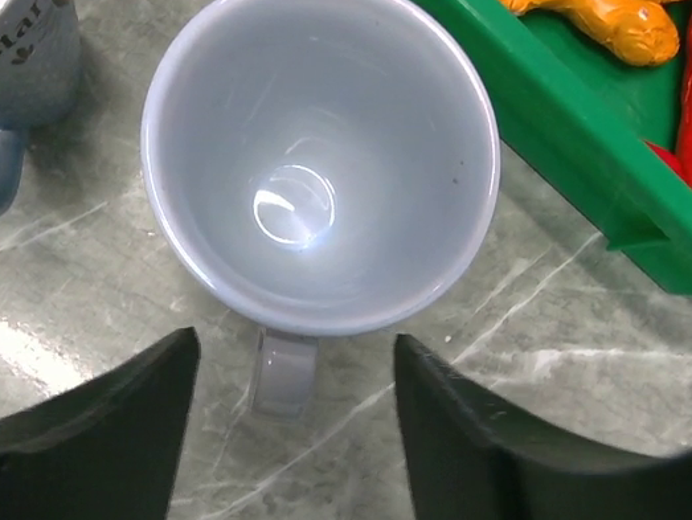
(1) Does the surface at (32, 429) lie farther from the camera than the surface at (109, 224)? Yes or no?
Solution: no
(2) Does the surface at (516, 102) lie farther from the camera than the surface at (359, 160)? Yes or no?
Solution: yes
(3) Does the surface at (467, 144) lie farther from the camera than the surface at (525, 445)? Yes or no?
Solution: yes
